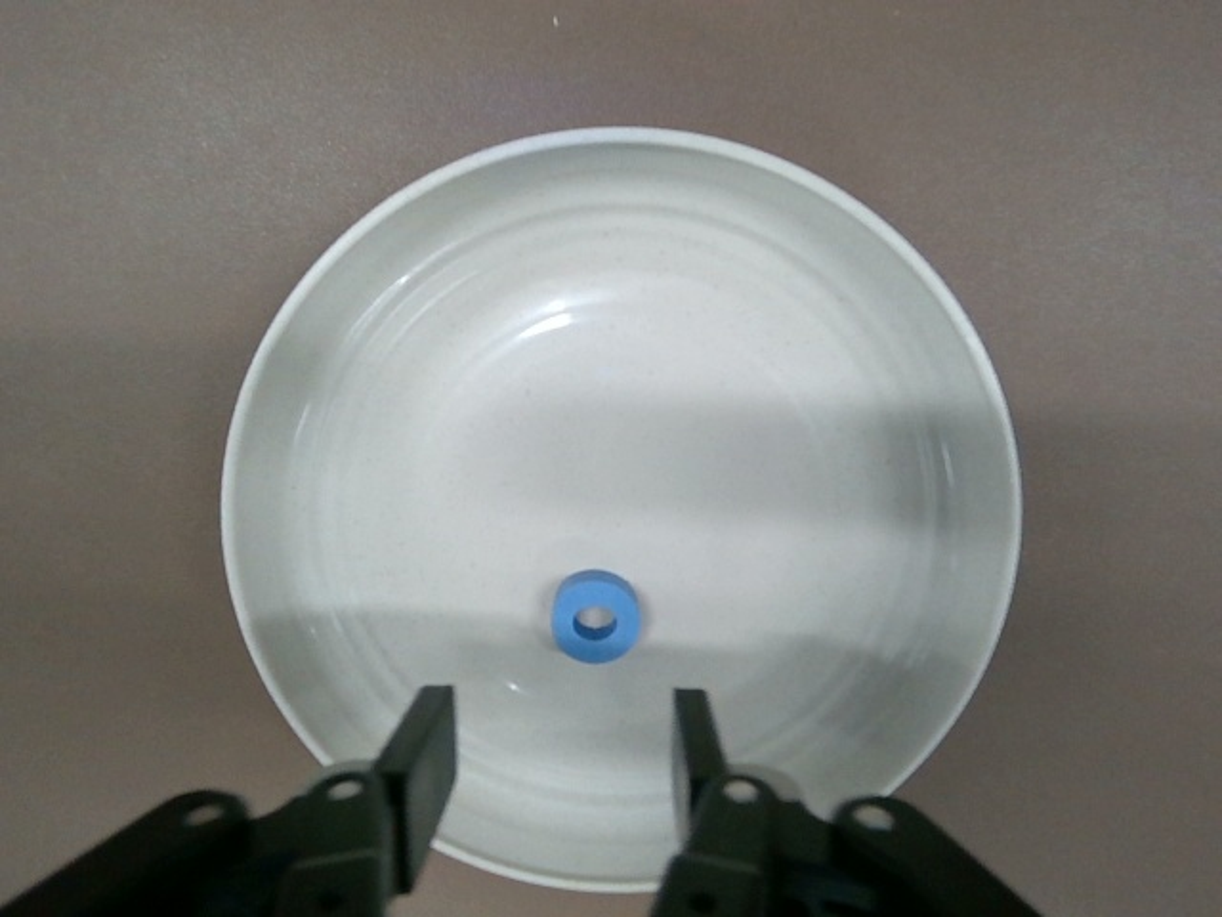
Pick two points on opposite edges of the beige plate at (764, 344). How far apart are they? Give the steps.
Real size ≈ 19.6 cm
Opposite edges: (250, 652), (982, 349)
Apparent size = √((982 − 250)² + (652 − 349)²) = 792 px
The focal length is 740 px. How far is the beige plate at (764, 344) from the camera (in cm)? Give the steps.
Depth = focal length × real size / apparent size = 740 × 19.6 / 792 = 18.3 cm
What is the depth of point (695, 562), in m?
0.208
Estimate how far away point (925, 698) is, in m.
0.199
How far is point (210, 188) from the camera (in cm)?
19.1
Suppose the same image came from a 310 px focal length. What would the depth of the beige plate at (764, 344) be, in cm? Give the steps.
Depth = focal length × real size / apparent size = 310 × 19.6 / 792 = 7.7 cm
